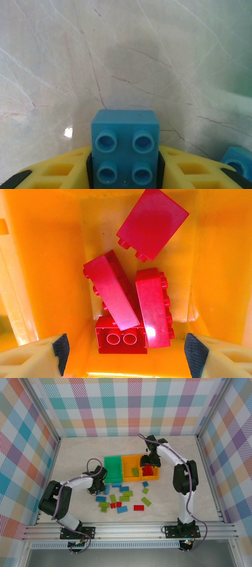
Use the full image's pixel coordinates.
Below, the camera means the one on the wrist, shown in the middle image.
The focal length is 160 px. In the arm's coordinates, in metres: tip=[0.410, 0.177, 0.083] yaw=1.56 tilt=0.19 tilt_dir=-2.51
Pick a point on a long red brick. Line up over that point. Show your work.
Long red brick: pixel (112, 293)
Where the gripper would land: (131, 314)
Offset right in the picture ≈ -0.014 m
Offset up in the picture ≈ 0.018 m
Picture right, in the arm's axes = (cos(yaw), sin(yaw)) = (cos(1.56), sin(1.56)) = (0.011, 1.000)
Picture up, in the arm's axes = (-sin(yaw), cos(yaw)) = (-1.000, 0.011)
Move = offset right × picture right + offset up × picture up = -0.014 × (0.011, 1.000) + 0.018 × (-1.000, 0.011) = (-0.018, -0.014) m
Goal = tip + move = (0.410, 0.177) + (-0.018, -0.014) = (0.392, 0.163) m
Distance to move = √((-0.018)² + (-0.014)²) = 0.023 m
Lined up before moving (within 0.02 m)? 0.023 ≥ 0.02, so no
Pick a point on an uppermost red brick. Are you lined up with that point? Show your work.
Uppermost red brick: pixel (153, 222)
Where the gripper would land: (131, 314)
Offset right in the picture ≈ 0.015 m
Offset up in the picture ≈ 0.069 m
Picture right, in the arm's axes = (cos(yaw), sin(yaw)) = (cos(1.56), sin(1.56)) = (0.011, 1.000)
Picture up, in the arm's axes = (-sin(yaw), cos(yaw)) = (-1.000, 0.011)
Move = offset right × picture right + offset up × picture up = 0.015 × (0.011, 1.000) + 0.069 × (-1.000, 0.011) = (-0.069, 0.016) m
Goal = tip + move = (0.410, 0.177) + (-0.069, 0.016) = (0.341, 0.193) m
Distance to move = √((-0.069)² + 0.016²) = 0.071 m
Lined up (within 0.02 m)? 0.071 ≥ 0.02, so no
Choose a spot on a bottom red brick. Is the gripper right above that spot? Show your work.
Bottom red brick: pixel (118, 340)
Where the gripper would land: (131, 314)
Offset right in the picture ≈ -0.013 m
Offset up in the picture ≈ -0.034 m
Picture right, in the arm's axes = (cos(yaw), sin(yaw)) = (cos(1.56), sin(1.56)) = (0.011, 1.000)
Picture up, in the arm's axes = (-sin(yaw), cos(yaw)) = (-1.000, 0.011)
Move = offset right × picture right + offset up × picture up = -0.013 × (0.011, 1.000) + (-0.034) × (-1.000, 0.011) = (0.034, -0.013) m
Goal = tip + move = (0.410, 0.177) + (0.034, -0.013) = (0.444, 0.164) m
Distance to move = √(0.034² + (-0.013)²) = 0.036 m
Lined up (within 0.02 m)? 0.036 ≥ 0.02, so no
